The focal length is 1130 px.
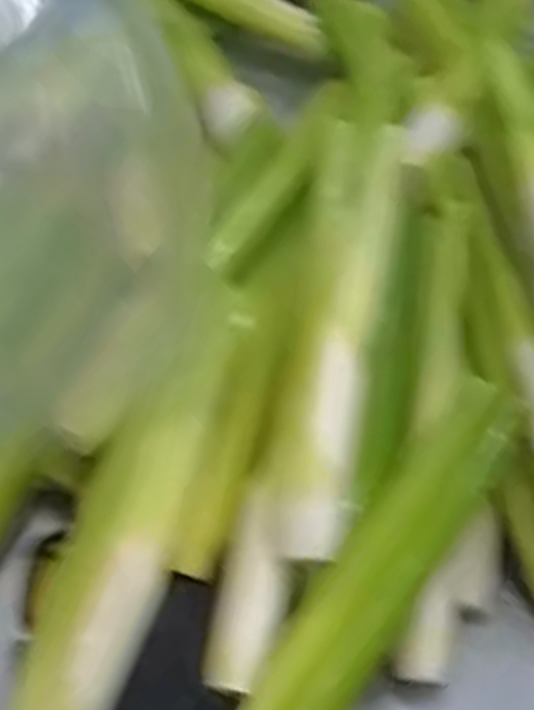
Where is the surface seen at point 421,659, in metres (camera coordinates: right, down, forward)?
(0.077, 0.152, 0.548)

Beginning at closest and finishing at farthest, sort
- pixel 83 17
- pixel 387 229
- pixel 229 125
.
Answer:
pixel 387 229, pixel 229 125, pixel 83 17

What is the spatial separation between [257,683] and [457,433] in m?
0.159

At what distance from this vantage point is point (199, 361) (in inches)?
23.80

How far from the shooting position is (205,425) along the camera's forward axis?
1.942 feet

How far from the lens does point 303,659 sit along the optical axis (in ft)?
1.728

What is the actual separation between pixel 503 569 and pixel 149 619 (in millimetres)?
192

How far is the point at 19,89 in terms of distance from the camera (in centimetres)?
83.9

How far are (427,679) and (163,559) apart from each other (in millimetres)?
147

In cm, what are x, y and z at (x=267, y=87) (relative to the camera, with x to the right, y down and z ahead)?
(0.1, -19.4, 87.2)

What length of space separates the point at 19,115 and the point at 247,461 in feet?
1.197

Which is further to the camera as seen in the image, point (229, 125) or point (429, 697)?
point (229, 125)

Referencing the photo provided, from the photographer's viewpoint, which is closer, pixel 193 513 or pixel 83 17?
pixel 193 513

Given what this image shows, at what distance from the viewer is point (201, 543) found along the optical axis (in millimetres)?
587

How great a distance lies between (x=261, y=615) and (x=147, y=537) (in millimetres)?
69

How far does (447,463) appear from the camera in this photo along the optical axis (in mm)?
556

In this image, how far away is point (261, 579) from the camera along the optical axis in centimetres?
55.9

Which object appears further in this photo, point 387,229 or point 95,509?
point 387,229

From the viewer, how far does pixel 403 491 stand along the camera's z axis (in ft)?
1.826

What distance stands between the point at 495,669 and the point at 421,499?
11.0cm

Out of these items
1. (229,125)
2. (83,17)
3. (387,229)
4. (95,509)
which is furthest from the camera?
(83,17)

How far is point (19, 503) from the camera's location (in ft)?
2.014

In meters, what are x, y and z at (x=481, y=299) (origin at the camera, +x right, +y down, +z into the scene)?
(0.112, -0.029, 0.596)
